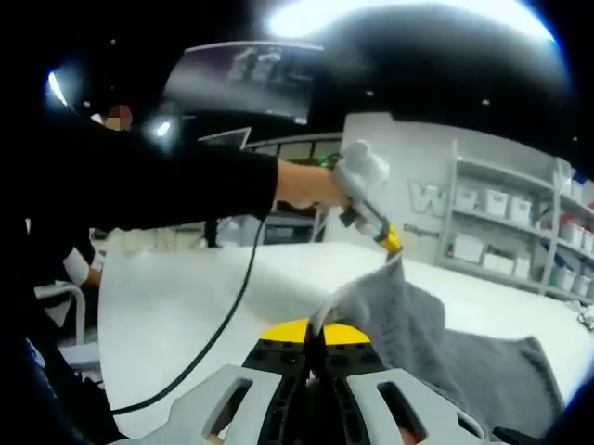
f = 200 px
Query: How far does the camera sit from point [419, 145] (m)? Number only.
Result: 2.32
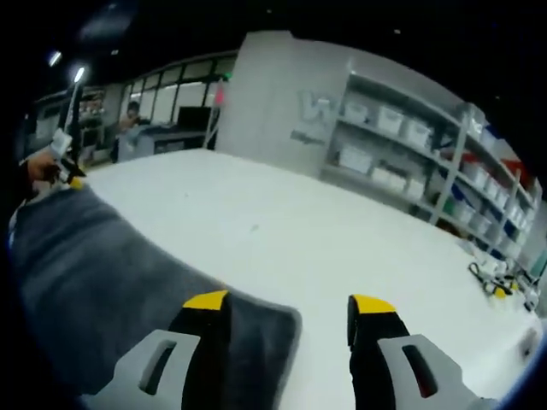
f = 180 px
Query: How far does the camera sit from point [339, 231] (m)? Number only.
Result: 0.43
